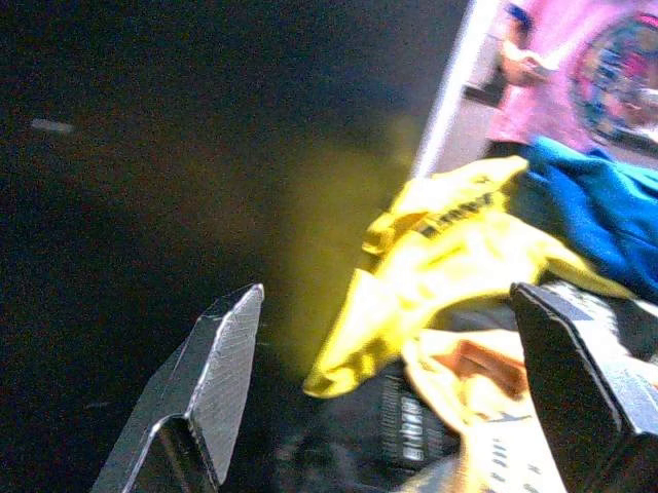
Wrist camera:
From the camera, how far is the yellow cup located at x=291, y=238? I can't spot any yellow cup.
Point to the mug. The camera can't see the mug from here.
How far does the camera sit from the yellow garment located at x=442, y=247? Estimated at 34 centimeters.
